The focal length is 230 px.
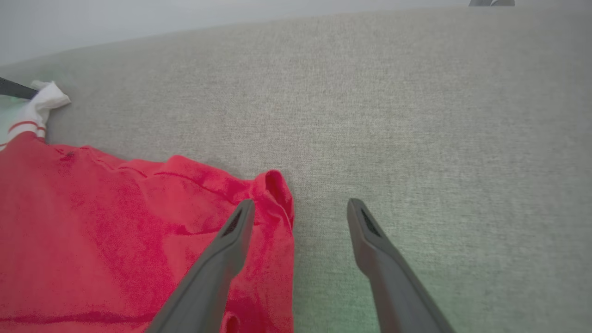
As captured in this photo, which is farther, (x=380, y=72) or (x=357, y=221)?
(x=380, y=72)

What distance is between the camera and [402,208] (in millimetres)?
138

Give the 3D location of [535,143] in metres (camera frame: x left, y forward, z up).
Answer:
(-0.157, 0.145, 0.027)

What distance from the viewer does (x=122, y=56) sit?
263 mm

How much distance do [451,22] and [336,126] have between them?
166 mm

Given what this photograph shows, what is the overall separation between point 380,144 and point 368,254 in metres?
0.096

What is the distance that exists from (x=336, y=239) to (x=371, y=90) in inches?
4.72

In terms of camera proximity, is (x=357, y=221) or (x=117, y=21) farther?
(x=117, y=21)

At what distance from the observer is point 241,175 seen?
160 mm

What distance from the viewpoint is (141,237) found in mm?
144

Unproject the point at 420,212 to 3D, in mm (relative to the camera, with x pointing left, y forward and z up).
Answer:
(-73, 135, -17)

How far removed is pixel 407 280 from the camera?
69 mm

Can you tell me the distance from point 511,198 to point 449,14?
0.640ft

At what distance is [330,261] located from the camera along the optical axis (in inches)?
5.15

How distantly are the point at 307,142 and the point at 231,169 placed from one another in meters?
0.057

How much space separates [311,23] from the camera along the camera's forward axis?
0.238 meters

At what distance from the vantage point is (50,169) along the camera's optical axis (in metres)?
0.175

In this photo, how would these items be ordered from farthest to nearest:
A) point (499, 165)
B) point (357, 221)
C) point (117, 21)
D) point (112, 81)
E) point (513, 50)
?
point (117, 21)
point (112, 81)
point (513, 50)
point (499, 165)
point (357, 221)

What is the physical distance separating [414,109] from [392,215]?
0.276ft

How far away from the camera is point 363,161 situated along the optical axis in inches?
6.02

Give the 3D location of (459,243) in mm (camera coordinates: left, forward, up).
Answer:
(-91, 126, -33)

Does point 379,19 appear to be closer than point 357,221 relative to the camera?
No

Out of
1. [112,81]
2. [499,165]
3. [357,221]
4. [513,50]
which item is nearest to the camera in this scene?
[357,221]
